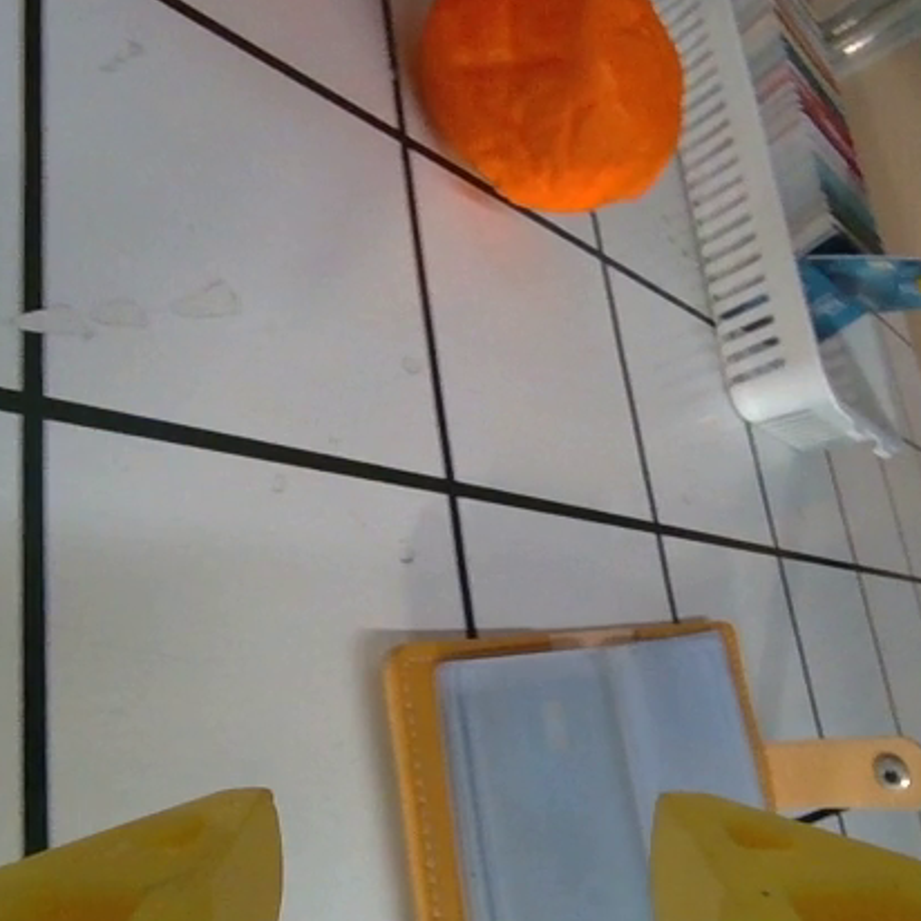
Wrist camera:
Operator: Sorting the image centre and the wallet at (600, 866) by x ascending, which comes first, the object or the centre? Answer in JSON.
Robot: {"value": "the centre"}
Operator: If the camera turned toward the wallet at (600, 866) and badly overshot, from which edge of the view would the wallet at (600, 866) leave, right or left? Answer in JSON.
Robot: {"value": "left"}
Operator: If you cropped rows off the top of the photo one at a time, which of the wallet at (600, 866) or the orange ball at (548, 83) would disappear first? Answer in JSON.
Robot: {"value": "the orange ball"}
